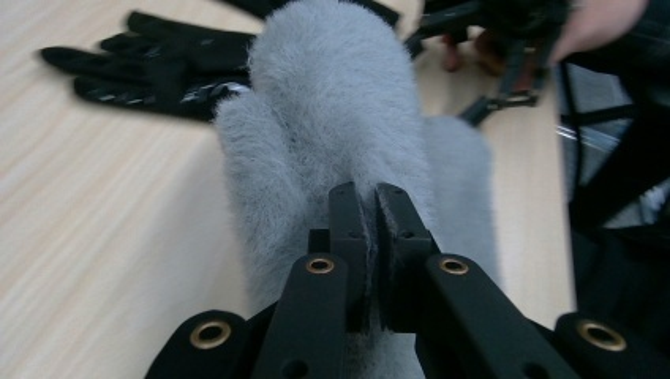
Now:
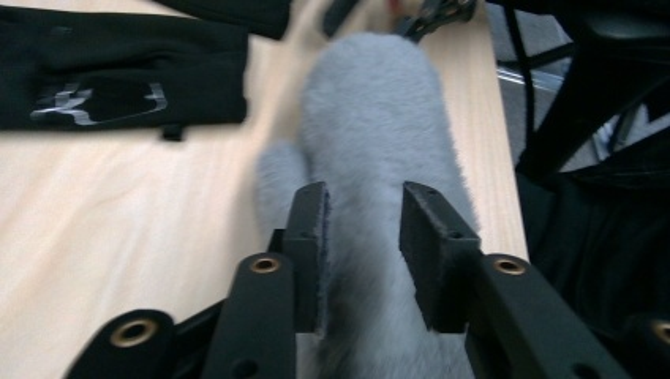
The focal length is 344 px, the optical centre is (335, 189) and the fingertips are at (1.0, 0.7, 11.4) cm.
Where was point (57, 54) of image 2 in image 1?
[203, 59]
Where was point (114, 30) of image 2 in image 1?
[245, 45]
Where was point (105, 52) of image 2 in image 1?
[238, 62]
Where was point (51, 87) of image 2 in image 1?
[197, 84]
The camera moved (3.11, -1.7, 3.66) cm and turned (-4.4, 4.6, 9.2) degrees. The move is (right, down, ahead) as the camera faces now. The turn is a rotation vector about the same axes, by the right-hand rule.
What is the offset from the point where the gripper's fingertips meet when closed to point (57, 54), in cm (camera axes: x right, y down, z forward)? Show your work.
Match in image 1: (203, 59)
Lens distortion: small
Corrected for the turn = (203, 59) rotated by (4.4, -4.6, -9.2) degrees = (143, 49)
Shift in x = 143 - 57 = 86 px
Pixels from centre = 143 - 335 = -192 px
Depth = (focal length * move right - pixels from centre * move ahead) / shift = (344 * 3.11 - (-192) * 3.66) / 86 = (1069.84 - (-702.72)) / 86 = 1772.56 / 86 = 20.6 cm
Right of the camera ≈ -16.8 cm
Down from the camera ≈ -8.2 cm
Offset = (right, down, depth) - fingertips = (-16.8, -8.2, 20.6) - (1.0, 0.7, 11.4) = (-17.8, -8.9, 9.2) cm
Would closing now pinch that exact spot? no
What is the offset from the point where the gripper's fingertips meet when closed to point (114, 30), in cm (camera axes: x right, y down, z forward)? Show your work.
Match in image 1: (245, 45)
Lens distortion: small
Corrected for the turn = (245, 45) rotated by (4.4, -4.6, -9.2) degrees = (185, 28)
Shift in x = 185 - 114 = 71 px
Pixels from centre = 185 - 335 = -150 px
Depth = (focal length * move right - pixels from centre * move ahead) / shift = (344 * 3.11 - (-150) * 3.66) / 71 = (1069.84 - (-549)) / 71 = 1618.84 / 71 = 22.8 cm
Right of the camera ≈ -14.8 cm
Down from the camera ≈ -10.7 cm
Offset = (right, down, depth) - fingertips = (-14.8, -10.7, 22.8) - (1.0, 0.7, 11.4) = (-15.8, -11.4, 11.4) cm
Would closing now pinch that exact spot? no
